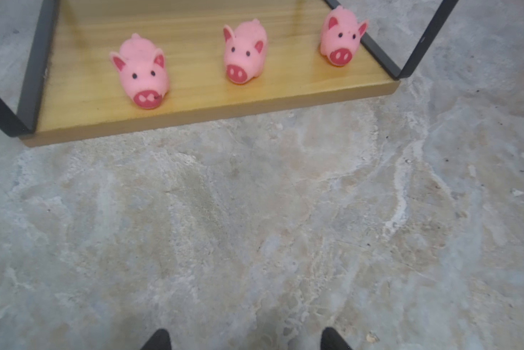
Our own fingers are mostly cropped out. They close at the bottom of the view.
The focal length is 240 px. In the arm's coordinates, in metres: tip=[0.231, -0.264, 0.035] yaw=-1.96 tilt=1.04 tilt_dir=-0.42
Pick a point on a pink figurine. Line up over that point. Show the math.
Pink figurine: pixel (140, 60)
Where the gripper would land: (241, 346)
Offset right in the picture ≈ -0.066 m
Offset up in the picture ≈ 0.146 m
Picture right, in the arm's axes = (cos(yaw), sin(yaw)) = (cos(-1.96), sin(-1.96)) = (-0.379, -0.925)
Picture up, in the arm's axes = (-sin(yaw), cos(yaw)) = (0.925, -0.379)
Move = offset right * picture right + offset up * picture up = -0.066 * (-0.379, -0.925) + 0.146 * (0.925, -0.379) = (0.160, 0.006) m
Target = tip + move = (0.231, -0.264) + (0.160, 0.006) = (0.391, -0.258) m
Length of the move = sqrt(0.160^2 + 0.006^2) = 0.160 m
Lined up already (within 0.02 m)? 0.160 >= 0.02, so no
